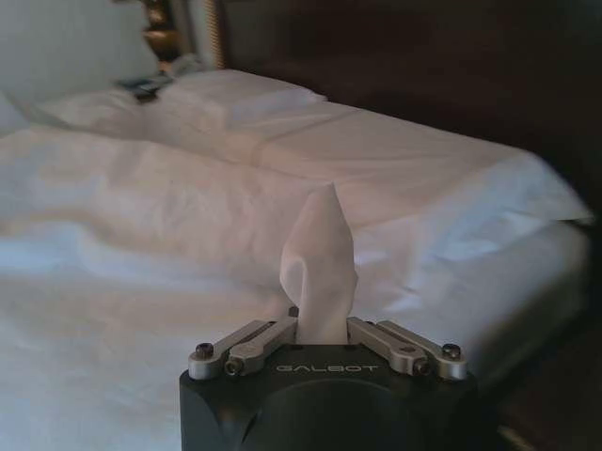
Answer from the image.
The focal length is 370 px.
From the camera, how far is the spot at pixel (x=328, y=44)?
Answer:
113 centimetres
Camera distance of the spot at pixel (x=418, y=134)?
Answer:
81 centimetres
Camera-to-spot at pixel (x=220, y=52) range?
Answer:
181 centimetres
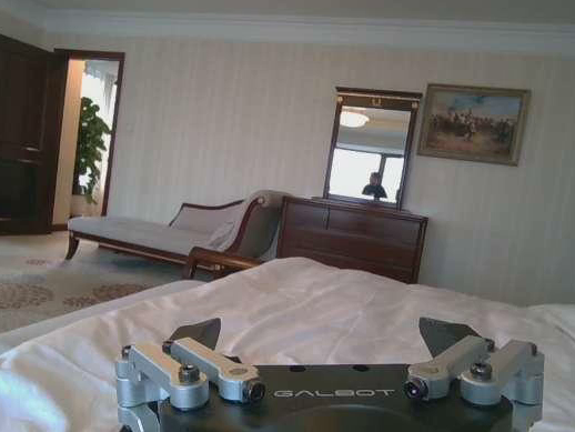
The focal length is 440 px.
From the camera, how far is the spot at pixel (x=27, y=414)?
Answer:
55 centimetres
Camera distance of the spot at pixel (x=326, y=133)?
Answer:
380 centimetres
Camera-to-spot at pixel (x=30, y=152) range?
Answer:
460 centimetres
